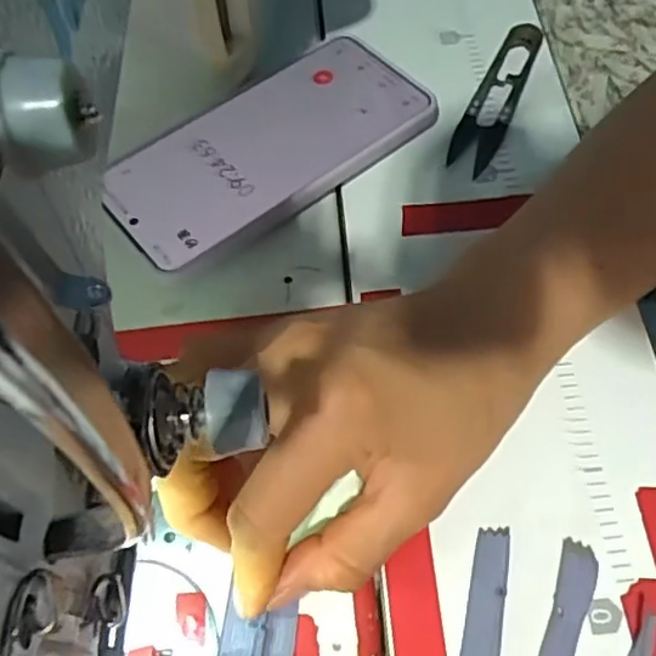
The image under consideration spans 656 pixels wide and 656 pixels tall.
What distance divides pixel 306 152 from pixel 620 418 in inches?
7.13

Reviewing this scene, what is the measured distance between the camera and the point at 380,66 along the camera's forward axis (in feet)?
1.15

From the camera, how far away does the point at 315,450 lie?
0.666ft

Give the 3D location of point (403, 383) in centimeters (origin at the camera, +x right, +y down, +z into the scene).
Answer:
(2.3, 1.6, 20.7)

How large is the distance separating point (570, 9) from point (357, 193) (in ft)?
2.09

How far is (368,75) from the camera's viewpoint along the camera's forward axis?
1.141ft

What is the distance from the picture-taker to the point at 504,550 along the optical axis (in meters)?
0.24

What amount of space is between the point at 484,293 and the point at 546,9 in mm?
738

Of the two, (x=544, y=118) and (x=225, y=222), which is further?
(x=544, y=118)

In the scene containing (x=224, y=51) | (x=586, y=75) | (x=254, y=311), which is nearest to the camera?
(x=254, y=311)

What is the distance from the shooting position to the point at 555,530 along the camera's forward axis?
0.25 meters

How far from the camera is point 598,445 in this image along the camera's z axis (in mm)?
260

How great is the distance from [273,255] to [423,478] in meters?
0.13

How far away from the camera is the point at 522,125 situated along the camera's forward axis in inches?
13.49

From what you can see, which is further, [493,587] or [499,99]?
[499,99]

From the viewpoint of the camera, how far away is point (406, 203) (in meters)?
0.33

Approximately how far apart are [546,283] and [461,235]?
76 mm

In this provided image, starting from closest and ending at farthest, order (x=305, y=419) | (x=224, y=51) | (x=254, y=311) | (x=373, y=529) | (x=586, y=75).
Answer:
(x=305, y=419) < (x=373, y=529) < (x=254, y=311) < (x=224, y=51) < (x=586, y=75)

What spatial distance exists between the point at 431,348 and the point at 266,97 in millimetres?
186

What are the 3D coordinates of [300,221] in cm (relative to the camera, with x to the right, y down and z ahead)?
(-1.2, -4.9, 32.1)

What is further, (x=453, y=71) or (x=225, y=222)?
(x=453, y=71)

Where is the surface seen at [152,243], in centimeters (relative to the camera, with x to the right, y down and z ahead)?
(-7.5, -3.6, 30.6)

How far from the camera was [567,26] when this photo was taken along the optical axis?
800 mm
